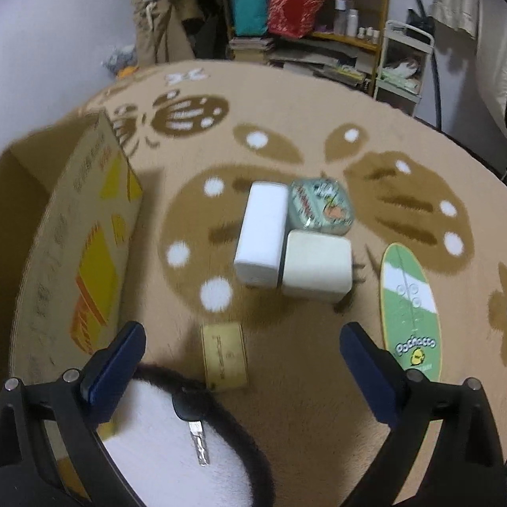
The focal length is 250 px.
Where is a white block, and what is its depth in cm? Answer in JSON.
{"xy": [259, 248], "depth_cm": 15.3}
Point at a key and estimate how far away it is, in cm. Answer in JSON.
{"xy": [191, 404], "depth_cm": 14.7}
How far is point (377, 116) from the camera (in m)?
0.289
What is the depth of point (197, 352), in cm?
16.8
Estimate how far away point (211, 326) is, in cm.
17.6
